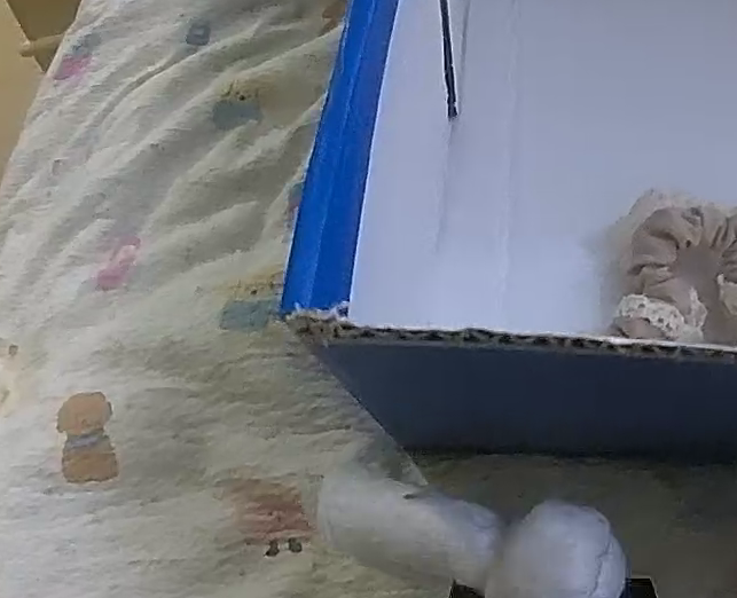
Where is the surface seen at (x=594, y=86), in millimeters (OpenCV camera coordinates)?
(74, -75, 228)

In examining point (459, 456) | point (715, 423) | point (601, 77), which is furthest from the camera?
point (601, 77)

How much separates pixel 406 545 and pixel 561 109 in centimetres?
16.9

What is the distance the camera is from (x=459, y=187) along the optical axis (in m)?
0.223

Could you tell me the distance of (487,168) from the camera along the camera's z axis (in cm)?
22.4

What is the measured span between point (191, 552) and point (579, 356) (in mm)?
138

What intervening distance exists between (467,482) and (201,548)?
0.248ft

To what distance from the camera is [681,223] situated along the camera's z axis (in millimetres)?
184

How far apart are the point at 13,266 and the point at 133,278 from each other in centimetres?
6.8

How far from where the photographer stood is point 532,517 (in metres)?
0.100

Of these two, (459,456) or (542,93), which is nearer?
(459,456)

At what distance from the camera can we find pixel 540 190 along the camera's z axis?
217 mm

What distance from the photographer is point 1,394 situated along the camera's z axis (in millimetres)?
231

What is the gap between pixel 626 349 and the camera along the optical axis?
7.9cm

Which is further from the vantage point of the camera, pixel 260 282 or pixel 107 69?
pixel 107 69

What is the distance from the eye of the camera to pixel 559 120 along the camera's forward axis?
22.6 cm

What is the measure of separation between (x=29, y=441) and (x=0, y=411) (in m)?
0.033

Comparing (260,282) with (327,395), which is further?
(260,282)

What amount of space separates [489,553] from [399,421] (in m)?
0.050

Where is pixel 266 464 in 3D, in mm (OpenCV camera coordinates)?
(-29, 44, 190)

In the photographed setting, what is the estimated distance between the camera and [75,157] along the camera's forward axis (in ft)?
0.881

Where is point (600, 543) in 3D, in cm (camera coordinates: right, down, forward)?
(3.3, 3.6, 9.5)

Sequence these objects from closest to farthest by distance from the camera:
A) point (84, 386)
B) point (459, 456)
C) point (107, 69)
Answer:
point (459, 456) < point (84, 386) < point (107, 69)
